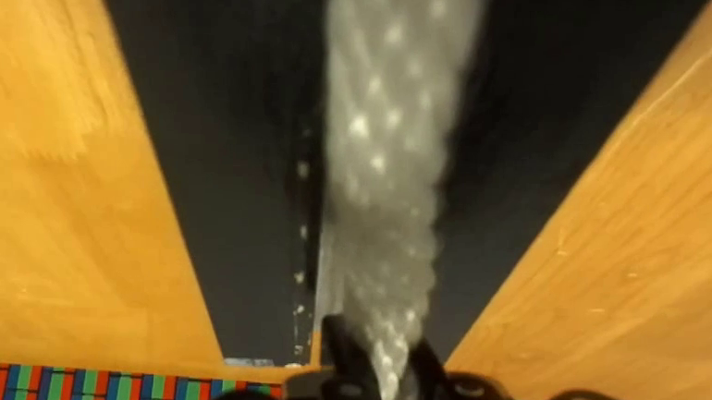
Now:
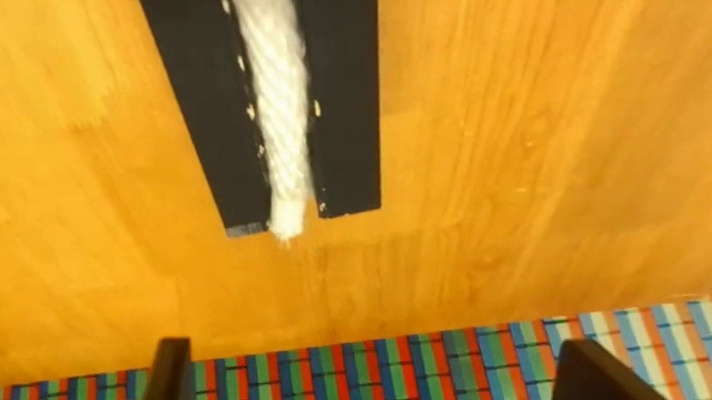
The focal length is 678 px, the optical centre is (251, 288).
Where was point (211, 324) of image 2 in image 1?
[182, 350]
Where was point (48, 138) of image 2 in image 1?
[0, 161]
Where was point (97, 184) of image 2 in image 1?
[63, 217]
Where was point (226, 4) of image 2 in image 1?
[300, 168]
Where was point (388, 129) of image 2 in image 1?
hidden
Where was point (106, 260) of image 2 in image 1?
[67, 283]
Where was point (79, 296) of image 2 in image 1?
[29, 306]
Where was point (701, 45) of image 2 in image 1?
out of view
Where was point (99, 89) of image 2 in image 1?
[79, 123]
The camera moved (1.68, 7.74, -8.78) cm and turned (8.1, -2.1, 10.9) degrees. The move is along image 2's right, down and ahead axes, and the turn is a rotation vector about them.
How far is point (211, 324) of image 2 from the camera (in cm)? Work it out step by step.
Same point in image 1: (182, 350)
Lens distortion: small
Without the rotation = (182, 350) rotated by (-8.1, 2.1, -10.9) degrees = (228, 458)
Parallax in y = 458 - 324 = 134 px
Pixels from centre = 458 - 288 = 170 px
Depth = (focal length * move down - pixels from centre * move ahead) / parallax = (678 * 7.74 - 170 * (-8.78)) / 134 = (5247.72 - (-1492.6)) / 134 = 6740.32 / 134 = 50.3 cm
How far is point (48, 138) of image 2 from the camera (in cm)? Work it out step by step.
Same point in image 1: (0, 161)
Lens distortion: small
Without the rotation = (0, 161) rotated by (-8.1, 2.1, -10.9) degrees = (20, 305)
Parallax in y = 305 - 138 = 167 px
Pixels from centre = 305 - 288 = 17 px
Depth = (focal length * move down - pixels from centre * move ahead) / parallax = (678 * 7.74 - 17 * (-8.78)) / 167 = (5247.72 - (-149.26)) / 167 = 5396.98 / 167 = 32.3 cm
